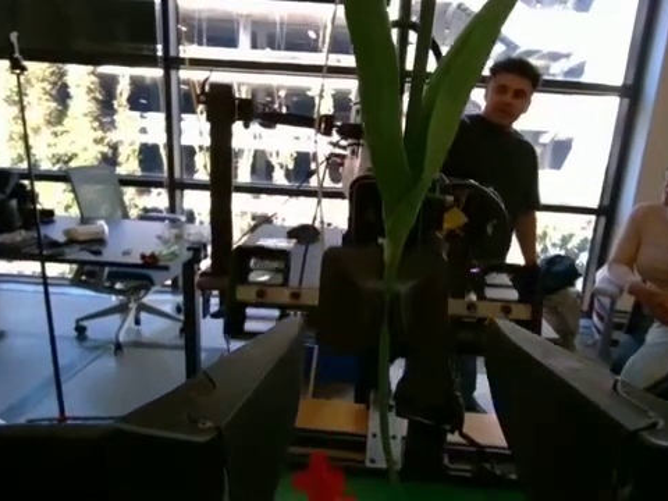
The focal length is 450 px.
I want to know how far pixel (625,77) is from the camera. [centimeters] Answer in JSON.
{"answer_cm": 288.9}

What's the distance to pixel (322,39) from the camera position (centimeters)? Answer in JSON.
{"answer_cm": 292.5}

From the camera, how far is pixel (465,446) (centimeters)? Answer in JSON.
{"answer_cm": 64.0}

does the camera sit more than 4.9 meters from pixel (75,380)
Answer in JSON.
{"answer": false}

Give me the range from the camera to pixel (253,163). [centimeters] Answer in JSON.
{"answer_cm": 318.1}

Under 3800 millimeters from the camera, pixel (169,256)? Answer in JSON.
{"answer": true}

